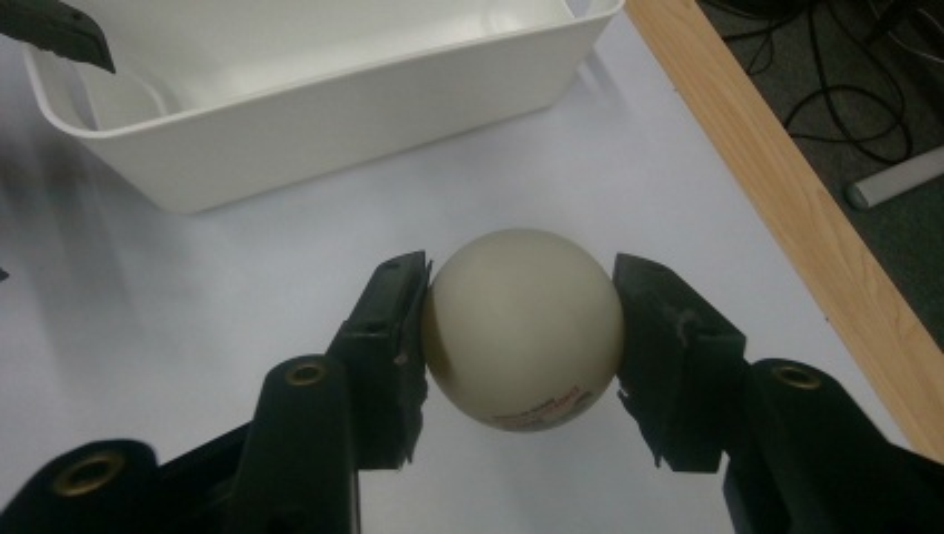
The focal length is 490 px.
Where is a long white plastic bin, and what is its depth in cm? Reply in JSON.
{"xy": [266, 92], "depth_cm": 20.1}
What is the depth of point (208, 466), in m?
0.06
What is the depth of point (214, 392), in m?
0.25
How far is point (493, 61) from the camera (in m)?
0.25
